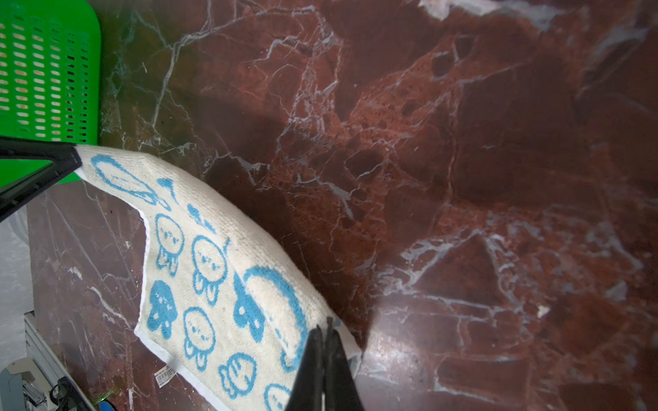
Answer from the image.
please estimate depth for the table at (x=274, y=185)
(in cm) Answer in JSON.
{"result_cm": 18.7}
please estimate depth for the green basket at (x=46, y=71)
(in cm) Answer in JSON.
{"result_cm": 23.3}
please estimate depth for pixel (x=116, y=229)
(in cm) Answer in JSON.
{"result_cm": 31.1}
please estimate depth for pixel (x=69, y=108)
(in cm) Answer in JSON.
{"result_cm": 25.9}
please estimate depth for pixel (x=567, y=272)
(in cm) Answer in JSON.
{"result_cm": 11.4}
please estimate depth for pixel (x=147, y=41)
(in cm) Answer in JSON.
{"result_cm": 23.7}
